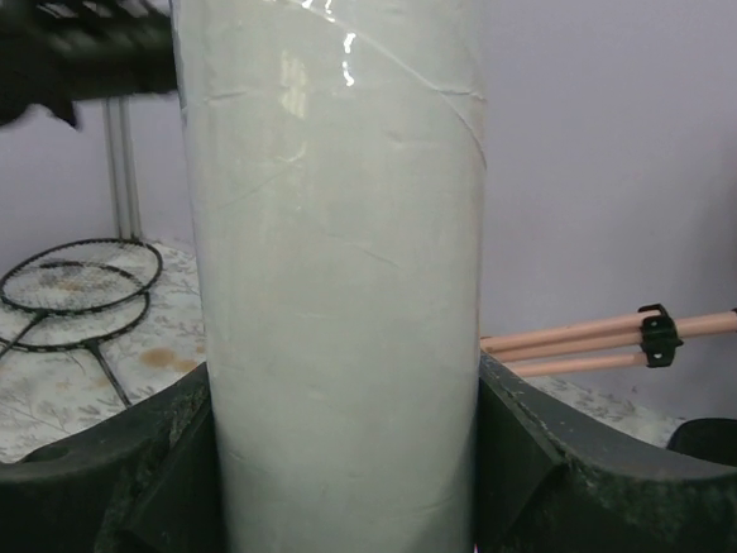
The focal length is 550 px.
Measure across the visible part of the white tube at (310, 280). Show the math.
True span ≈ 5.0 cm
Opposite edges: (201, 282), (477, 278)
Span in the image = √((477 − 201)² + (282 − 278)²) = 276 px
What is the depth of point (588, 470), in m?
0.065
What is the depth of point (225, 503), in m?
0.106
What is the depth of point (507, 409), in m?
0.096
